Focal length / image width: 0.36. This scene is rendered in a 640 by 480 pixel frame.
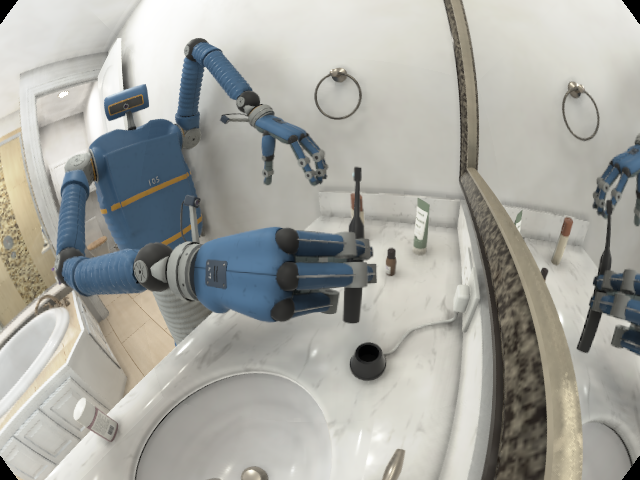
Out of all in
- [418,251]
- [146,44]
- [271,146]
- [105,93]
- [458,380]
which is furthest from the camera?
[105,93]

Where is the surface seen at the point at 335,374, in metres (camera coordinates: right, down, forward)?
(0.025, 0.216, 0.331)

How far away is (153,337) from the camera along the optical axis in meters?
1.47

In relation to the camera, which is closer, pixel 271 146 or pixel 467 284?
pixel 467 284

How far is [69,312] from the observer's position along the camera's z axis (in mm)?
976

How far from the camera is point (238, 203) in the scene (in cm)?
114.8

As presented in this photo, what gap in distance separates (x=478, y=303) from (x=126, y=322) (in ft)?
8.58

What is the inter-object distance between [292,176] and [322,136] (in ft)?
0.71

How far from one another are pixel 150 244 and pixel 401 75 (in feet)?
2.54

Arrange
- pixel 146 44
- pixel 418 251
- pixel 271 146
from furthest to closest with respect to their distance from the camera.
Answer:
pixel 146 44, pixel 271 146, pixel 418 251

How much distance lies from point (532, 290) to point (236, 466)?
555 mm

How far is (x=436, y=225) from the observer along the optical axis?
0.73 metres

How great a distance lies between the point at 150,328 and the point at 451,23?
8.503ft

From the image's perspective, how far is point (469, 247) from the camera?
1.444 feet

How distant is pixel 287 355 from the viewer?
14.75 inches

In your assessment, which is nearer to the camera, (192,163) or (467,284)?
(467,284)

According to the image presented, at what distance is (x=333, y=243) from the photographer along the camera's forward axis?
0.845ft

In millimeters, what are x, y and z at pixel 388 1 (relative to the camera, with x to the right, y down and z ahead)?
(216, -752, 430)

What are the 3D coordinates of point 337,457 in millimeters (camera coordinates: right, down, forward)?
(23, 282, 207)

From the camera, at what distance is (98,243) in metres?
2.46

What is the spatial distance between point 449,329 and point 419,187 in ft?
1.63

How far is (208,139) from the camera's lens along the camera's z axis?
103.5cm

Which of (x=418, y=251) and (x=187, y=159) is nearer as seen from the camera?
(x=418, y=251)
